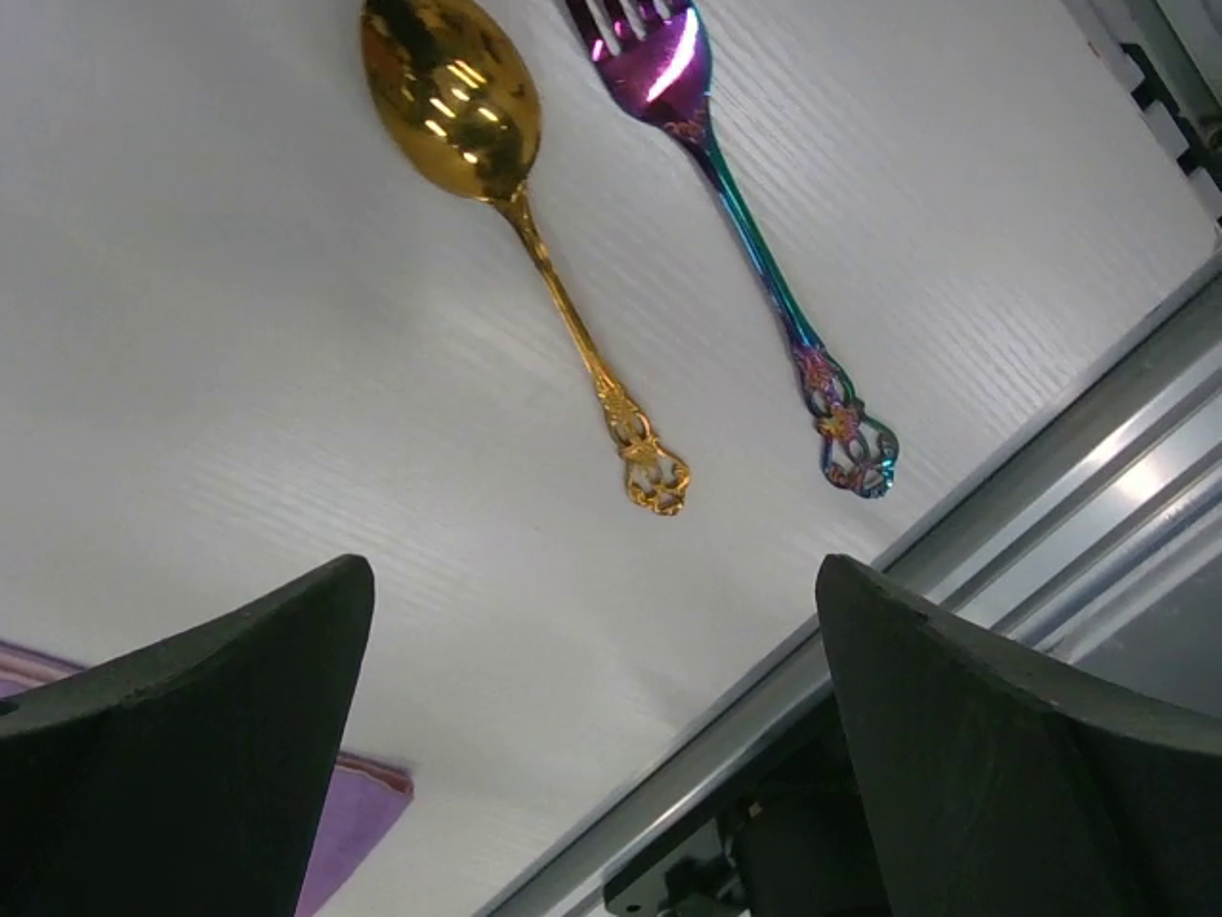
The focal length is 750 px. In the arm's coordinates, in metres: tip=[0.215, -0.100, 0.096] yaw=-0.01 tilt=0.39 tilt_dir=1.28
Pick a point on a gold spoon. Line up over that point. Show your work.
Gold spoon: at (455, 100)
Going straight down, the gripper lands at: (564, 396)
Offset right in the picture ≈ -0.024 m
Offset up in the picture ≈ 0.081 m
Picture right, in the arm's axes = (cos(yaw), sin(yaw)) = (cos(-0.01), sin(-0.01)) = (1.000, -0.010)
Picture up, in the arm's axes = (-sin(yaw), cos(yaw)) = (0.010, 1.000)
Move = offset right * picture right + offset up * picture up = -0.024 * (1.000, -0.010) + 0.081 * (0.010, 1.000) = (-0.023, 0.081) m
New position = tip + move = (0.215, -0.100) + (-0.023, 0.081) = (0.192, -0.019) m
Length of the move = sqrt((-0.023)^2 + 0.081^2) = 0.084 m
Lined up before the move (within 0.02 m)? 0.084 >= 0.02, so no
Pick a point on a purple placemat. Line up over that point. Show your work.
Purple placemat: at (371, 793)
Going straight down, the gripper lands at: (564, 396)
Offset right in the picture ≈ -0.079 m
Offset up in the picture ≈ -0.167 m
Picture right, in the arm's axes = (cos(yaw), sin(yaw)) = (cos(-0.01), sin(-0.01)) = (1.000, -0.010)
Picture up, in the arm's axes = (-sin(yaw), cos(yaw)) = (0.010, 1.000)
Move = offset right * picture right + offset up * picture up = -0.079 * (1.000, -0.010) + (-0.167) * (0.010, 1.000) = (-0.081, -0.166) m
New position = tip + move = (0.215, -0.100) + (-0.081, -0.166) = (0.134, -0.266) m
Length of the move = sqrt((-0.081)^2 + (-0.166)^2) = 0.185 m
Lined up before the move (within 0.02 m)? 0.185 >= 0.02, so no
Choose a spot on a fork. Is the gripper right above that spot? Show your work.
Fork: at (652, 52)
Going straight down, the gripper lands at: (564, 396)
Offset right in the picture ≈ 0.022 m
Offset up in the picture ≈ 0.091 m
Picture right, in the arm's axes = (cos(yaw), sin(yaw)) = (cos(-0.01), sin(-0.01)) = (1.000, -0.010)
Picture up, in the arm's axes = (-sin(yaw), cos(yaw)) = (0.010, 1.000)
Move = offset right * picture right + offset up * picture up = 0.022 * (1.000, -0.010) + 0.091 * (0.010, 1.000) = (0.023, 0.091) m
New position = tip + move = (0.215, -0.100) + (0.023, 0.091) = (0.238, -0.009) m
Length of the move = sqrt(0.023^2 + 0.091^2) = 0.094 m
Lined up (within 0.02 m)? 0.094 >= 0.02, so no
